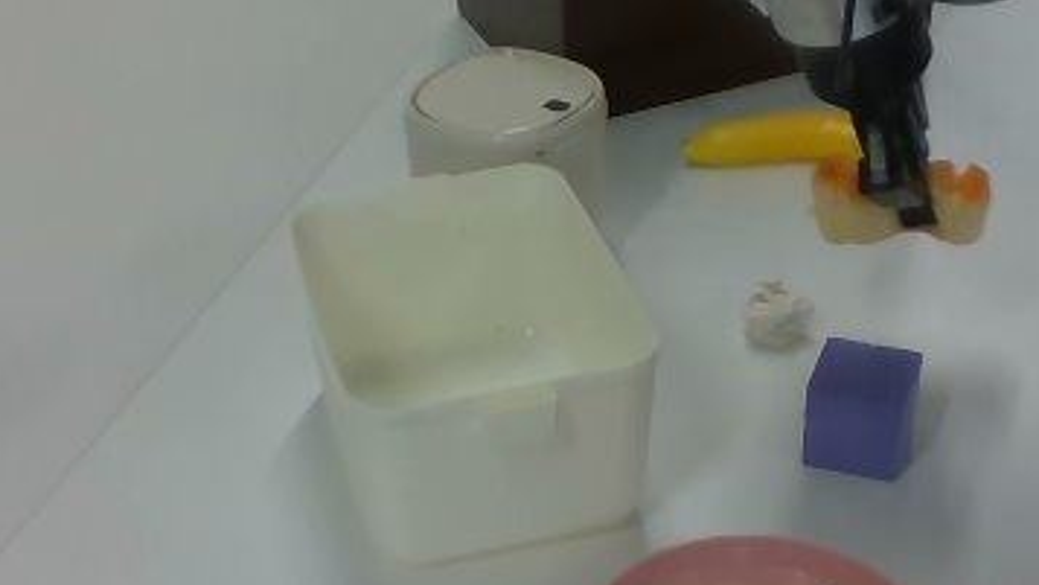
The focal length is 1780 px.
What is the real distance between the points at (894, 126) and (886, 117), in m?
0.013
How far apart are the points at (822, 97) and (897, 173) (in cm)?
6.4
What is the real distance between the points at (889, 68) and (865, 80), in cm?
1.4
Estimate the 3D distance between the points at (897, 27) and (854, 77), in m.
0.037
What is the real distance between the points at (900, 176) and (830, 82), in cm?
7.0
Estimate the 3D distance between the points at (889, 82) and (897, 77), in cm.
0.6
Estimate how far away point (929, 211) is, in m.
1.132
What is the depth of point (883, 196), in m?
1.075
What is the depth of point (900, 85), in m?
1.035
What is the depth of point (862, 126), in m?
1.055
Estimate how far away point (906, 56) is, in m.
1.026
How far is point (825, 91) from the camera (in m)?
1.050
